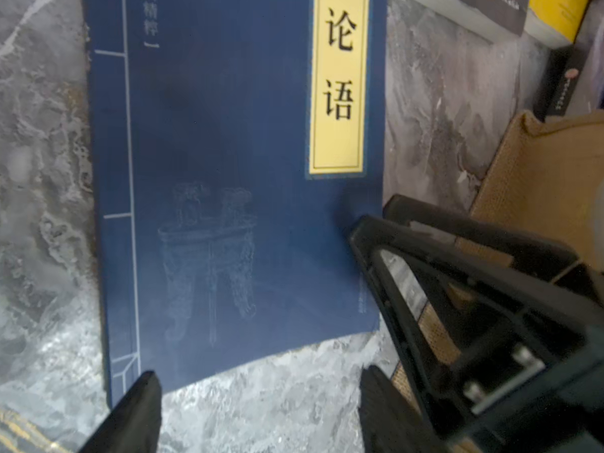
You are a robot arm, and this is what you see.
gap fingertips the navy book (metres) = 0.08
